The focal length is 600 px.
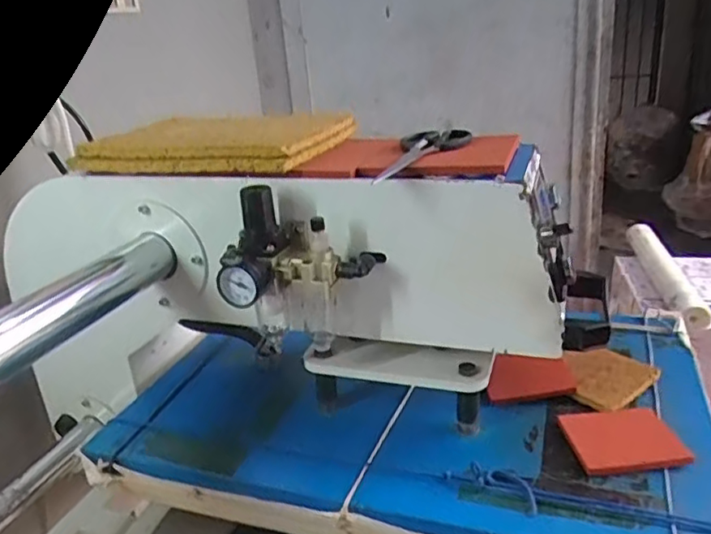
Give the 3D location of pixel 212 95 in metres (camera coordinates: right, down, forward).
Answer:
(-0.360, -0.433, 1.515)

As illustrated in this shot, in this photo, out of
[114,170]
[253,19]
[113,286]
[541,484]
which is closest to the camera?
[541,484]

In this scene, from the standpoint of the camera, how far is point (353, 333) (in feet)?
1.98

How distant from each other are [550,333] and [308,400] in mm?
274

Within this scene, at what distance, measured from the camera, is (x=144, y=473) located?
592mm

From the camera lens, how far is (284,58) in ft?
5.11

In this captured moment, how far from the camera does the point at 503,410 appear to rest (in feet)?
2.05

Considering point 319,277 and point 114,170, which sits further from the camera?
point 114,170

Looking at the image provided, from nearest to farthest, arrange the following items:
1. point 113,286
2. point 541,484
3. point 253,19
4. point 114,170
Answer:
point 541,484
point 114,170
point 113,286
point 253,19

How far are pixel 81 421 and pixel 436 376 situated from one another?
49.9 cm

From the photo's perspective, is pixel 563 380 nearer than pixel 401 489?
No

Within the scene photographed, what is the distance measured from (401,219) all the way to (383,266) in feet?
0.17

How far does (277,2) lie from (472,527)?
1410 mm

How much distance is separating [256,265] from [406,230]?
5.45 inches

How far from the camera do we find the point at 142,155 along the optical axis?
1.964 feet

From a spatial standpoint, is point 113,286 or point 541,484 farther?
point 113,286

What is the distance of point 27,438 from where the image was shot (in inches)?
35.93

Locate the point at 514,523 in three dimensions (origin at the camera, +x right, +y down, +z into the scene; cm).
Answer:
(12.9, 20.8, 48.5)

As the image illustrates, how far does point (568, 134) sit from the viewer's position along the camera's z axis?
1.56 m

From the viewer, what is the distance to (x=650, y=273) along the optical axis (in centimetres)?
181.2

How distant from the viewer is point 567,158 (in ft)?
5.38

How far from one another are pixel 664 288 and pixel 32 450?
5.466 ft

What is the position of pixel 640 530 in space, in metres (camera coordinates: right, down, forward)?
(0.222, 0.205, 0.468)
